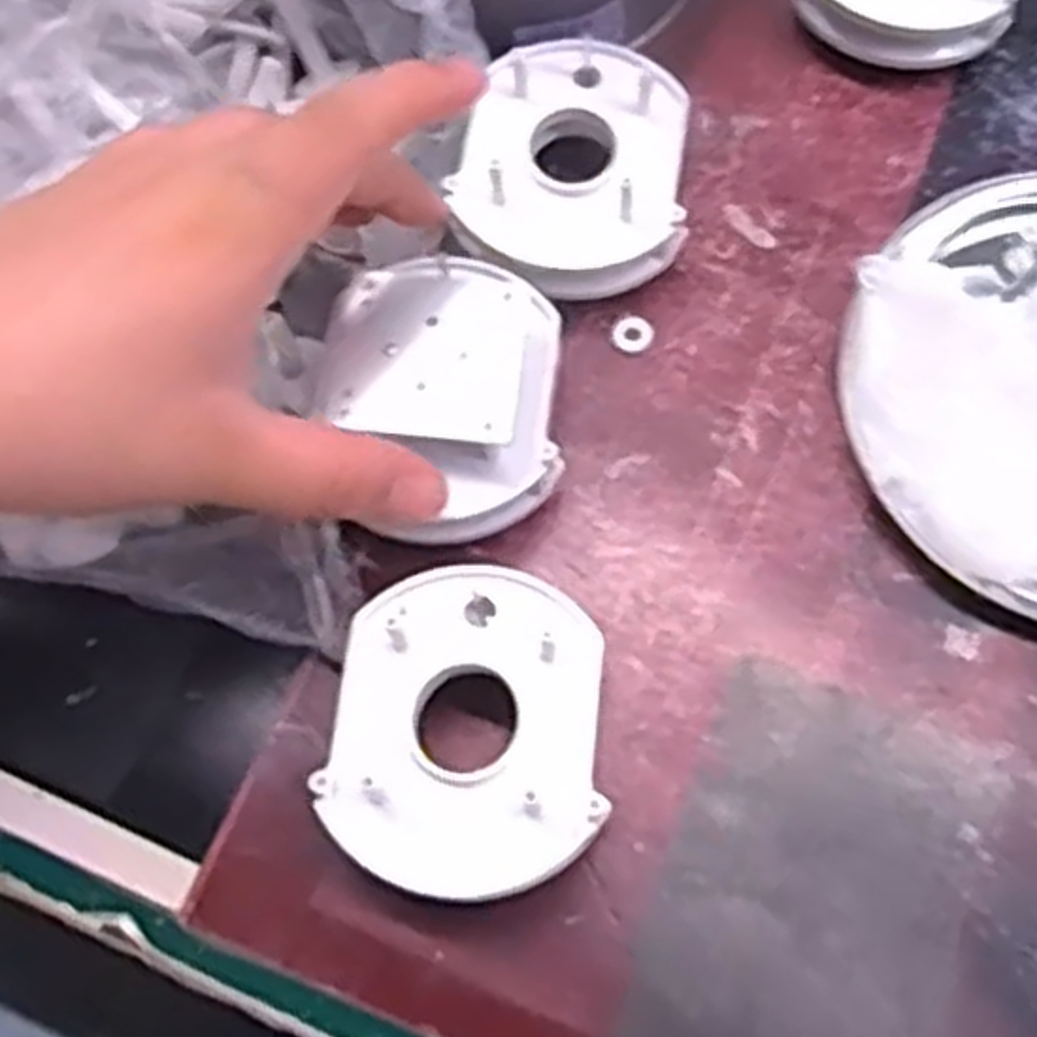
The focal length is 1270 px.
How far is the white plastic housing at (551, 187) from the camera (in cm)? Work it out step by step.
Opposite edges: (566, 39), (566, 301)
True span ≈ 7.3 cm
Span in pixels = 301 − 39 = 262 px
Depth = focal length × true span ÷ span in pixels = 1270 × 7.3 ÷ 262 = 35.4 cm
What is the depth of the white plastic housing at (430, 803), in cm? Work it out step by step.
Opposite edges: (460, 565), (460, 903)
True span ≈ 7.9 cm
Span in pixels = 903 − 565 = 338 px
Depth = focal length × true span ÷ span in pixels = 1270 × 7.9 ÷ 338 = 29.7 cm
